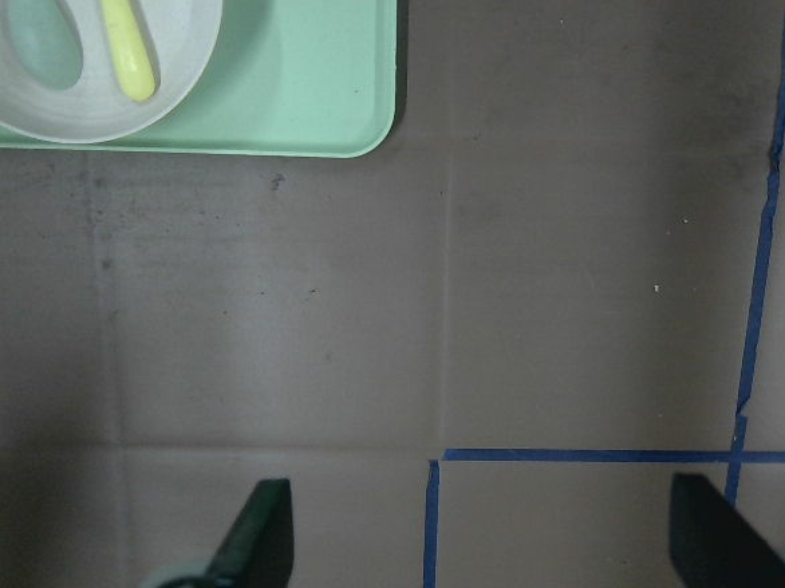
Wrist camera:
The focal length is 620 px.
Question: In the image from the wrist camera, what shift lines the gripper up on the pale green rectangular tray at (299, 79)?
Answer: Left 10.4cm and up 15.8cm.

Question: Test item: indicate whether the spoon at (46, 39) is located left or right of the gripper.
Answer: Left.

Question: How far forward, along the gripper's axis, is the pale green rectangular tray at (299, 79) from the tips of the jaws?
Answer: About 27.7cm.

Question: Relative to the claw's center line in the wrist camera, how far up or down is the spoon at (46, 39)?
Answer: Up 18.3cm.

Question: Estimate how much forward motion is left before the fingertips come level with the spoon at (46, 39).
Answer: About 26.9cm.

